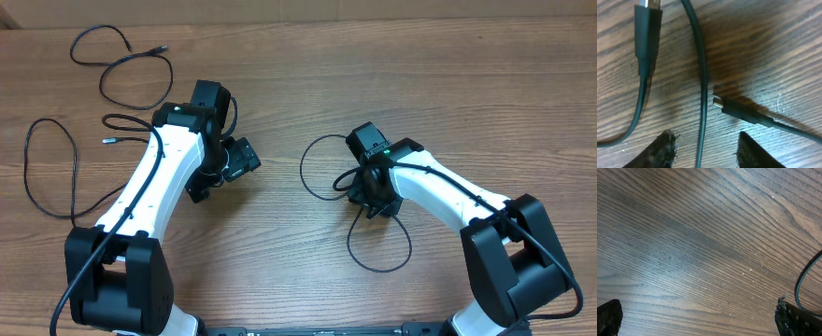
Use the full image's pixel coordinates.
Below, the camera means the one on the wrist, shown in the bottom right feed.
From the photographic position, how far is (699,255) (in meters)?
0.183

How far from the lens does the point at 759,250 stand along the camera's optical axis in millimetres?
189

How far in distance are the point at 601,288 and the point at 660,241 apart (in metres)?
0.099

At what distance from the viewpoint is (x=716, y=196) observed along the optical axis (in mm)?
155

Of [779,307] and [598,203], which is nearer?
[779,307]

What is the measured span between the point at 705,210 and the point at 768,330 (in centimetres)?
22.3

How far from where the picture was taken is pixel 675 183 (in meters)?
0.144

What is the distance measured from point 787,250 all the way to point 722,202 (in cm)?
10.0

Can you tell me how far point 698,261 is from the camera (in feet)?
0.609

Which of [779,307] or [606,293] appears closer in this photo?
[779,307]

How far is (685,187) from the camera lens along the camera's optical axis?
14.7 cm

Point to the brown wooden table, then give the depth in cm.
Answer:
[665, 237], 16.7 cm

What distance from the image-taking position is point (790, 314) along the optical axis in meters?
0.081

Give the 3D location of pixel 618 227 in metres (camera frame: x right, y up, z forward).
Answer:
(-0.093, 0.025, 0.156)

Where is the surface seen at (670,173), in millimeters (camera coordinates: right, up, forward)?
(-35, 71, 140)

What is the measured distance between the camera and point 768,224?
0.176 meters

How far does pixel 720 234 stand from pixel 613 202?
0.110m

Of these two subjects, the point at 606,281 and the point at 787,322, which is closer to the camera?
the point at 787,322
